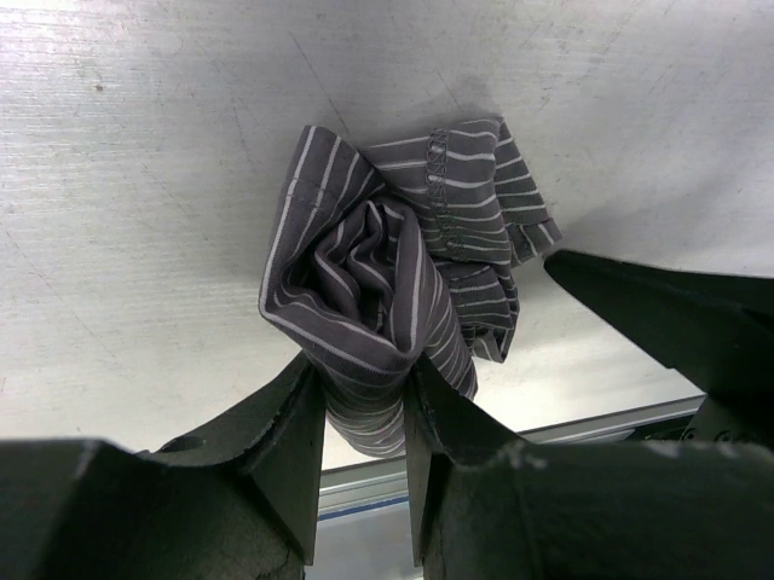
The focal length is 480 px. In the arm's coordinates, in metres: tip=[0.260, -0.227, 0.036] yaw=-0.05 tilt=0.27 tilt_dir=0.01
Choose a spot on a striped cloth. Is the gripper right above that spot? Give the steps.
Striped cloth: pixel (399, 241)
Spot straight below the gripper: (368, 350)
Offset right in the image ~ 0.010 m
Offset up in the image ~ 0.044 m
Image right, in the arm's axes = (cos(yaw), sin(yaw)) = (cos(-0.05), sin(-0.05)) = (0.999, -0.050)
Image up, in the arm's axes = (-sin(yaw), cos(yaw)) = (0.050, 0.999)
Move = offset right * image right + offset up * image up = 0.010 * (0.999, -0.050) + 0.044 * (0.050, 0.999) = (0.012, 0.043) m
New position = tip + move = (0.260, -0.227) + (0.012, 0.043) = (0.272, -0.184) m
Distance to move = sqrt(0.012**2 + 0.043**2) = 0.045 m
Lined up (within 0.02 m)? 0.045 >= 0.02, so no
